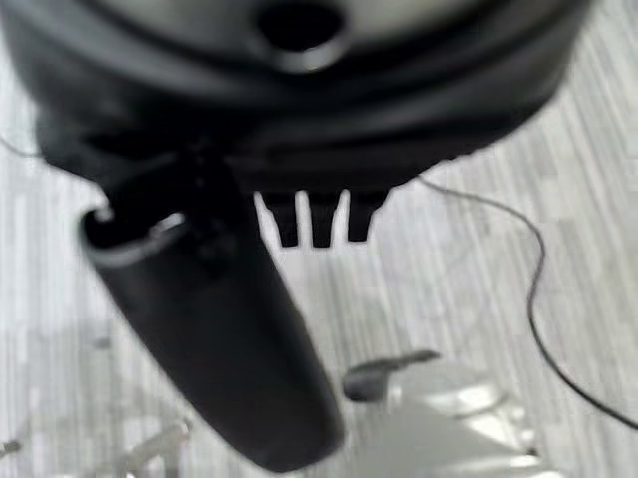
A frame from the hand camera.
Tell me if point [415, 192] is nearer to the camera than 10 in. No
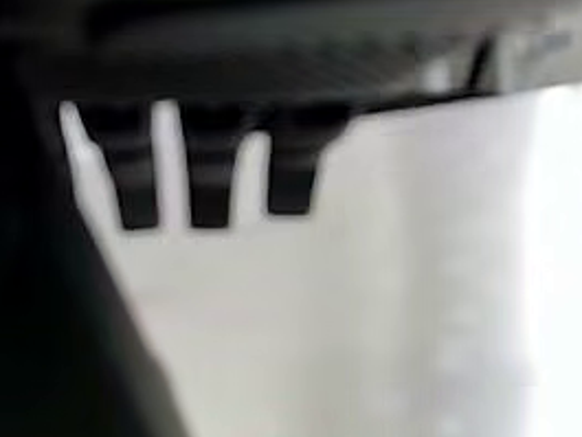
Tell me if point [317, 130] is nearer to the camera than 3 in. No
